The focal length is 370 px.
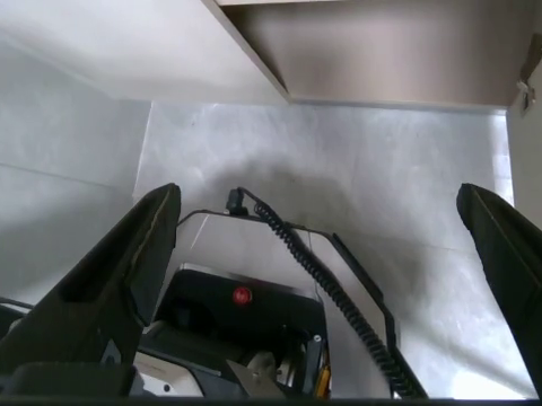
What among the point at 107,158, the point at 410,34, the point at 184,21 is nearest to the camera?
the point at 184,21

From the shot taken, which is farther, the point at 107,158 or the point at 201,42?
the point at 107,158

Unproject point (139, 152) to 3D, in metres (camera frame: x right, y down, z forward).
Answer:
(-0.344, -0.132, 1.003)

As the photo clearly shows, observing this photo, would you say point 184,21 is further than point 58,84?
No

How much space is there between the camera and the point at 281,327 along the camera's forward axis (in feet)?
1.877

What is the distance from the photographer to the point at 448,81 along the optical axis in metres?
0.623

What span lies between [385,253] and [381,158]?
200mm

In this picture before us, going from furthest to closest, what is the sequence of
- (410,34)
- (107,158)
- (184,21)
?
(107,158) > (410,34) > (184,21)

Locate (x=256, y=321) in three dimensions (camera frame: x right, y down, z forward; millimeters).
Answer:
(-21, 187, 587)

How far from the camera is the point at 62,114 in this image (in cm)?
80.0

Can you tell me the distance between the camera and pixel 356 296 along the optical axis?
544 mm

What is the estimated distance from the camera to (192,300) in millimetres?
631

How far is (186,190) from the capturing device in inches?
37.31

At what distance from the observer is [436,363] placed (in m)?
0.702

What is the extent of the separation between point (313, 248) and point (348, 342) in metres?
0.145

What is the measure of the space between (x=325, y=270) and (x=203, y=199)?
45.9cm

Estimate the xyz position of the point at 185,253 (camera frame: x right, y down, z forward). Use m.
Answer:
(-0.144, 0.086, 0.646)

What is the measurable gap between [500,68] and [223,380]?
635mm

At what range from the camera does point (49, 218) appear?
0.813 metres

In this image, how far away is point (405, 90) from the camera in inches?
25.61

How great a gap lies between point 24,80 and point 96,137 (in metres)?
0.188

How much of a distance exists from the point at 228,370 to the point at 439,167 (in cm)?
55.4

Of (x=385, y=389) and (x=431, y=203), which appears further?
(x=431, y=203)
